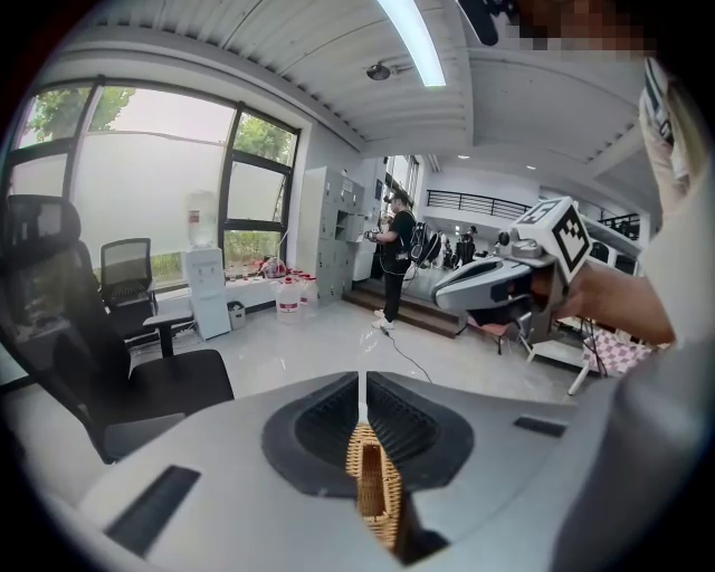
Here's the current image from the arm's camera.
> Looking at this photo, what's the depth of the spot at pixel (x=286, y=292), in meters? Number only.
1.772
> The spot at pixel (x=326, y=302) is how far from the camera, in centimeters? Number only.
248.8
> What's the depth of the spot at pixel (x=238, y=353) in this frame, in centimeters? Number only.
126.5
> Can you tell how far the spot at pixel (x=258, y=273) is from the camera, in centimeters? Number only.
208.4
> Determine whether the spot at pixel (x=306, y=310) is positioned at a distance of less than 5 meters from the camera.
Yes.
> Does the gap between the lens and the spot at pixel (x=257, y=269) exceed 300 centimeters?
No.
